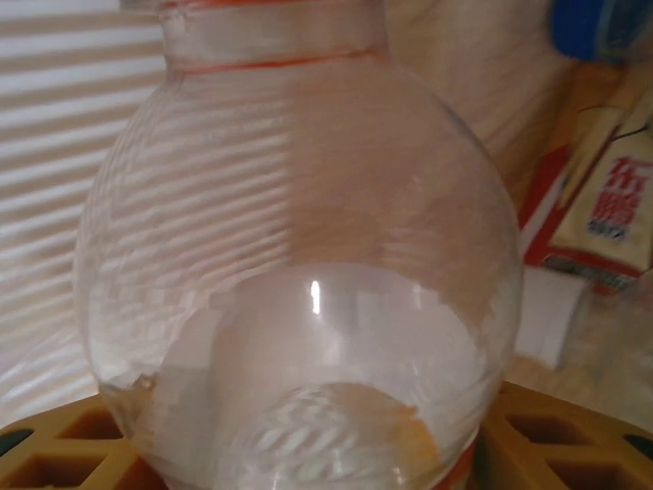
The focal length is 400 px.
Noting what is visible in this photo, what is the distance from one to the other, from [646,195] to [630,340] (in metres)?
0.05

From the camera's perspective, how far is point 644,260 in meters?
0.13

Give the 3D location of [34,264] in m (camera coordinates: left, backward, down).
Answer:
(0.062, -0.086, 0.005)

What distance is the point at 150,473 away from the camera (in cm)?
6.0

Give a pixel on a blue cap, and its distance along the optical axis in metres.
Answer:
(594, 23), 0.119 metres

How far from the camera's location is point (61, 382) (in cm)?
10.4

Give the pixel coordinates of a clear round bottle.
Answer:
(296, 265)

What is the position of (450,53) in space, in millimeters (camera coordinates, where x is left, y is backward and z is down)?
(-39, -123, -58)

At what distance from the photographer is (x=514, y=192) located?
16.5 cm

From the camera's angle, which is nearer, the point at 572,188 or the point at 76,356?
the point at 76,356

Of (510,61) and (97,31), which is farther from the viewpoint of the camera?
(510,61)

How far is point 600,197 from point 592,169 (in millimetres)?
10

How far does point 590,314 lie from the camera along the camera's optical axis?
123 mm

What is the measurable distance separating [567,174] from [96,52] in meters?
0.15

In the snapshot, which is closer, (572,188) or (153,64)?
(153,64)

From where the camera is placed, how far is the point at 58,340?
0.10 meters

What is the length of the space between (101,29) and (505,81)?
132 mm

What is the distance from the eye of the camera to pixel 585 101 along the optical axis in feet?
0.48

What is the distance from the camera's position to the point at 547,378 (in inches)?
6.10
